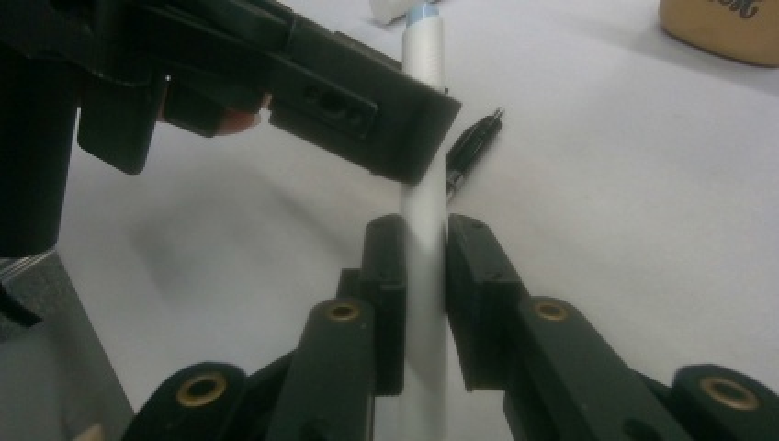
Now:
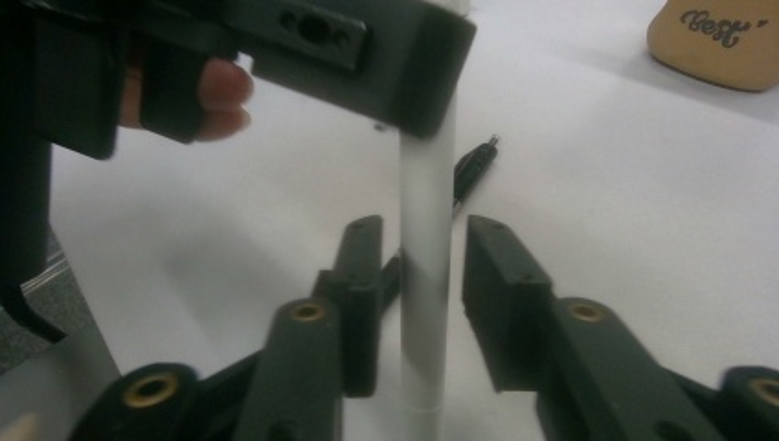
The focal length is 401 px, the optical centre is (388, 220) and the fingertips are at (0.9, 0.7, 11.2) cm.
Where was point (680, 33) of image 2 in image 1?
[695, 5]
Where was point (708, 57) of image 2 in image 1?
[723, 30]
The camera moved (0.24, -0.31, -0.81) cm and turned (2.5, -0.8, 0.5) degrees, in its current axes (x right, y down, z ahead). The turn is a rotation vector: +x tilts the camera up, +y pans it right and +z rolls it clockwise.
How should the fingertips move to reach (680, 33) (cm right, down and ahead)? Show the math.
Same point in image 1: (695, 5)
Lens distortion: small
Without the rotation = (695, 5) rotated by (-2.5, 0.8, -0.5) degrees = (695, 22)
Disparity in x = 695 - 680 = 15 px
Pixels from centre = 695 - 388 = 307 px
Depth = (focal length * move right - pixels from centre * move ahead) / disparity = (401 * 0.24 - 307 * (-0.81)) / 15 = (96.24 - (-248.67)) / 15 = 344.91 / 15 = 23.0 cm
Right of the camera: about 16.9 cm
Down from the camera: about -10.8 cm
Offset = (right, down, depth) - fingertips = (16.9, -10.8, 23.0) - (0.9, 0.7, 11.2) = (16.0, -11.5, 11.8) cm
Between the fingers? no
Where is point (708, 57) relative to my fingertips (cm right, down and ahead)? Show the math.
Same point in image 1: (723, 30)
Lens distortion: small
Without the rotation = (723, 30) rotated by (-2.5, 0.8, -0.5) degrees = (724, 46)
Disparity in x = 724 - 708 = 16 px
Pixels from centre = 724 - 388 = 336 px
Depth = (focal length * move right - pixels from centre * move ahead) / disparity = (401 * 0.24 - 336 * (-0.81)) / 16 = (96.24 - (-272.16)) / 16 = 368.4 / 16 = 23.0 cm
Right of the camera: about 18.5 cm
Down from the camera: about -9.4 cm
Offset = (right, down, depth) - fingertips = (18.5, -9.4, 23.0) - (0.9, 0.7, 11.2) = (17.6, -10.1, 11.8) cm
Between the fingers? no
